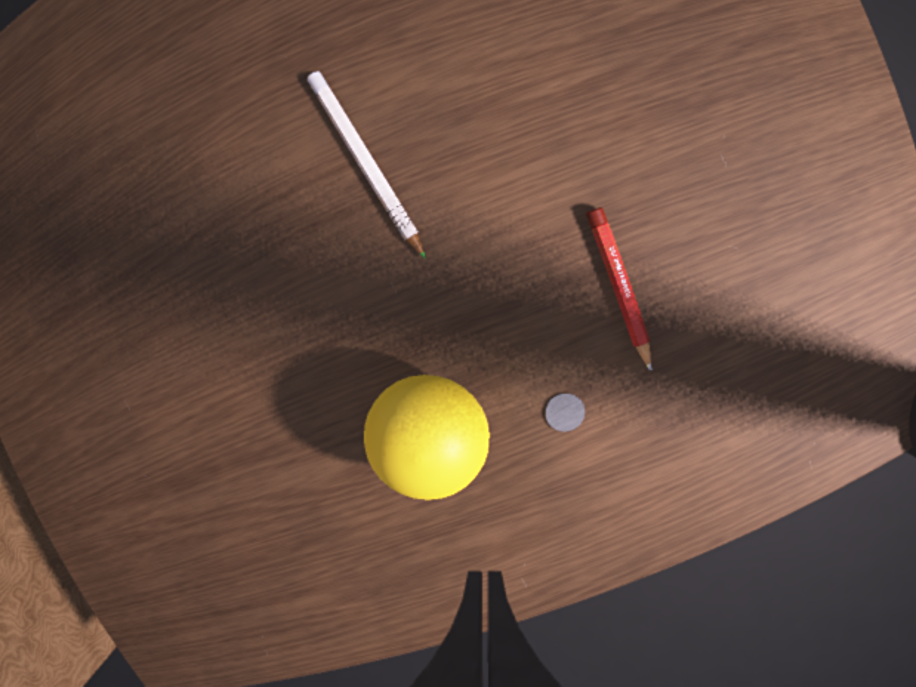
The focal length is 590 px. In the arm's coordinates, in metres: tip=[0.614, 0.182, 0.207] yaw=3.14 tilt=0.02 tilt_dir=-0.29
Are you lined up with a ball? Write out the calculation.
Ball: pixel (426, 437)
Spot straight below the gripper: (494, 358)
Error right in the image ≈ -0.031 m
Error up in the image ≈ -0.025 m
Image right, in the arm's axes = (cos(yaw), sin(yaw)) = (cos(3.14), sin(3.14)) = (-1.000, 0.002)
Image up, in the arm's axes = (-sin(yaw), cos(yaw)) = (-0.002, -1.000)
Move = error right * image right + error up * image up = -0.031 * (-1.000, 0.002) + (-0.025) * (-0.002, -1.000) = (0.031, 0.025) m
Goal = tip + move = (0.614, 0.182) + (0.031, 0.025) = (0.645, 0.207) m
Distance to move = sqrt(0.031^2 + 0.025^2) = 0.040 m
Lined up (within 0.02 m)? 0.040 >= 0.02, so no
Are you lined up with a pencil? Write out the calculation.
Pencil: pixel (620, 282)
Spot straight below the gripper: (494, 358)
Error right in the image ≈ 0.070 m
Error up in the image ≈ 0.045 m
Image right, in the arm's axes = (cos(yaw), sin(yaw)) = (cos(3.14), sin(3.14)) = (-1.000, 0.002)
Image up, in the arm's axes = (-sin(yaw), cos(yaw)) = (-0.002, -1.000)
Move = error right * image right + error up * image up = 0.070 * (-1.000, 0.002) + 0.045 * (-0.002, -1.000) = (-0.070, -0.045) m
Goal = tip + move = (0.614, 0.182) + (-0.070, -0.045) = (0.544, 0.137) m
Distance to move = sqrt((-0.070)^2 + (-0.045)^2) = 0.083 m
Lined up (within 0.02 m)? 0.083 >= 0.02, so no
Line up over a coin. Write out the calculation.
Coin: pixel (564, 412)
Spot straight below the gripper: (494, 358)
Error right in the image ≈ 0.041 m
Error up in the image ≈ -0.031 m
Image right, in the arm's axes = (cos(yaw), sin(yaw)) = (cos(3.14), sin(3.14)) = (-1.000, 0.002)
Image up, in the arm's axes = (-sin(yaw), cos(yaw)) = (-0.002, -1.000)
Move = error right * image right + error up * image up = 0.041 * (-1.000, 0.002) + (-0.031) * (-0.002, -1.000) = (-0.041, 0.031) m
Goal = tip + move = (0.614, 0.182) + (-0.041, 0.031) = (0.573, 0.213) m
Distance to move = sqrt((-0.041)^2 + 0.031^2) = 0.051 m
Lined up before the move (within 0.02 m)? 0.051 >= 0.02, so no
